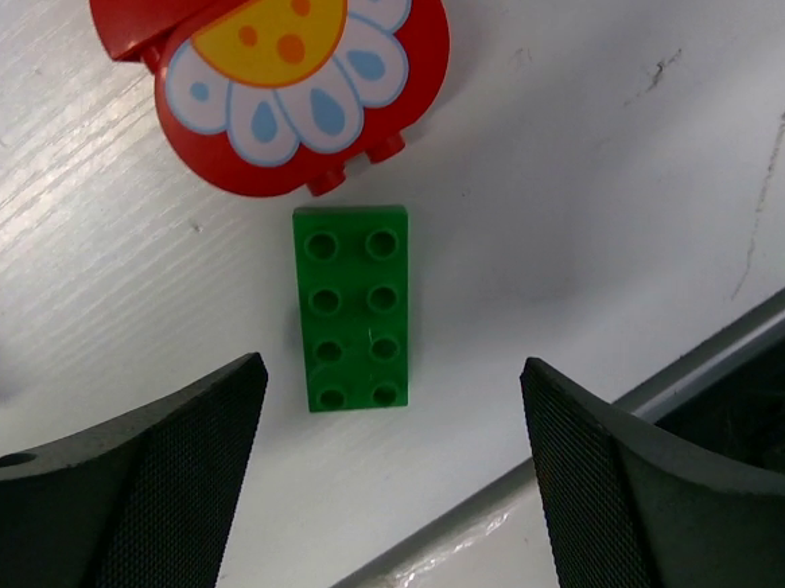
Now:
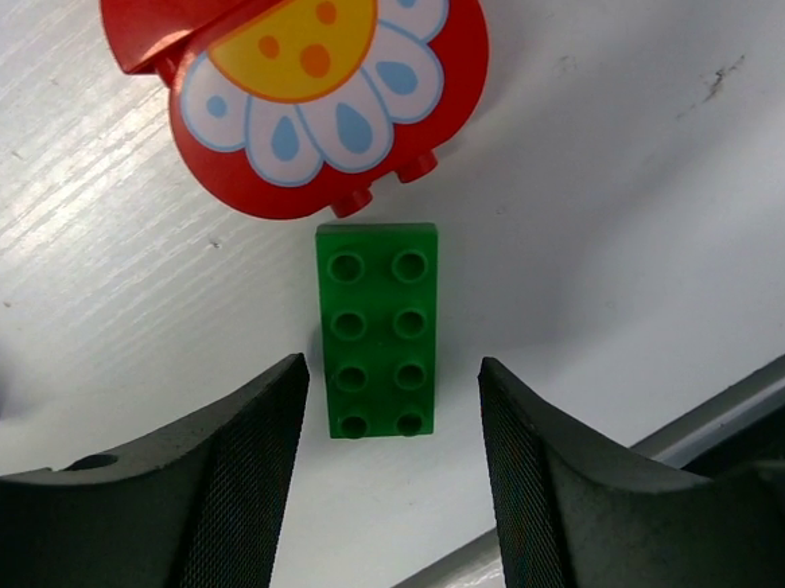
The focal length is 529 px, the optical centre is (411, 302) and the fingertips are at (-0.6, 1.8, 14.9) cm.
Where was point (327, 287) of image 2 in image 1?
[304, 265]
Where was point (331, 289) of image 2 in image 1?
[308, 268]
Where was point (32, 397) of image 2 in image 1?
[16, 381]
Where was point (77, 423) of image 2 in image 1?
[61, 406]
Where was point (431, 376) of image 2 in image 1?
[404, 349]
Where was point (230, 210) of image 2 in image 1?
[213, 191]
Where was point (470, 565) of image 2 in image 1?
[447, 535]
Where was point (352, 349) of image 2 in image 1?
[328, 325]
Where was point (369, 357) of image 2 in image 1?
[345, 332]
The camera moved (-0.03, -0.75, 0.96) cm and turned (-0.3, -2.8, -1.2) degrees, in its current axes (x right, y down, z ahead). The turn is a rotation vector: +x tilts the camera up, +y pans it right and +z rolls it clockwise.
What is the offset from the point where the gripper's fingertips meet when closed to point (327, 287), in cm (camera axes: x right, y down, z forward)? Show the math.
Match in image 1: (304, 265)
Lens distortion: small
With the camera's turn undone = (304, 265) rotated by (0.3, 2.8, 1.2) degrees = (331, 261)
Shift in y = 261 - 287 = -26 px
Pixels from centre = 261 - 302 = -41 px
Depth = (focal length * move down - pixels from centre * move ahead) / shift = (529 * (-0.75) - (-41) * 0.96) / (-26) = (-396.75 - (-39.36)) / (-26) = -357.39 / (-26) = 13.7 cm
Right of the camera = (x - centre x) * depth / focal length = (327 - 411) * 13.7 / 529 = -2.2 cm
Down from the camera = (y - centre y) * depth / focal length = (287 - 302) * 13.7 / 529 = -0.4 cm
Offset = (right, down, depth) - fingertips = (-2.2, -0.4, 13.7) - (-0.6, 1.8, 14.9) = (-1.6, -2.2, -1.2) cm
Between the fingers? no
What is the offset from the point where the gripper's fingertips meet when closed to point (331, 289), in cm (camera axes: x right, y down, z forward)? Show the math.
Match in image 1: (308, 268)
Lens distortion: small
With the camera's turn undone = (308, 268) rotated by (0.3, 2.8, 1.2) degrees = (335, 264)
Shift in y = 264 - 289 = -25 px
Pixels from centre = 264 - 302 = -38 px
Depth = (focal length * move down - pixels from centre * move ahead) / shift = (529 * (-0.75) - (-38) * 0.96) / (-25) = (-396.75 - (-36.48)) / (-25) = -360.27 / (-25) = 14.4 cm
Right of the camera = (x - centre x) * depth / focal length = (331 - 411) * 14.4 / 529 = -2.2 cm
Down from the camera = (y - centre y) * depth / focal length = (289 - 302) * 14.4 / 529 = -0.4 cm
Offset = (right, down, depth) - fingertips = (-2.2, -0.4, 14.4) - (-0.6, 1.8, 14.9) = (-1.6, -2.2, -0.5) cm
Between the fingers? maybe
